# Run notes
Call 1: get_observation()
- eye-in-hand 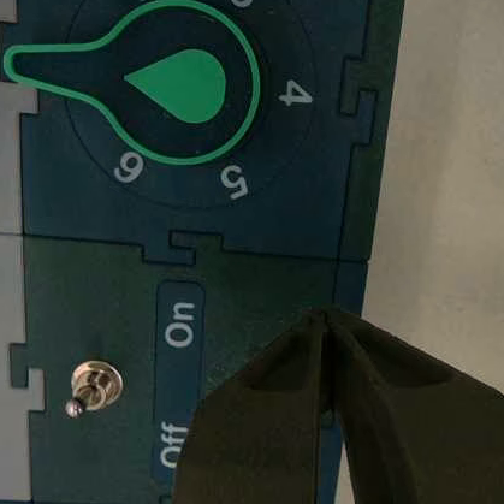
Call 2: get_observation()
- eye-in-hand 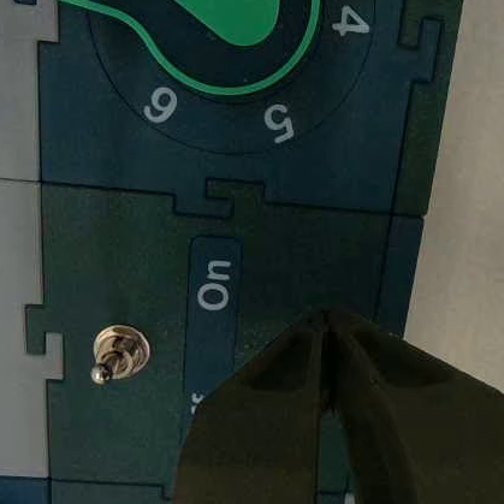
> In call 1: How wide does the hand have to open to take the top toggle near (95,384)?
0.7 inches
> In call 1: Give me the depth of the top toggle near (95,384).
6.8 inches
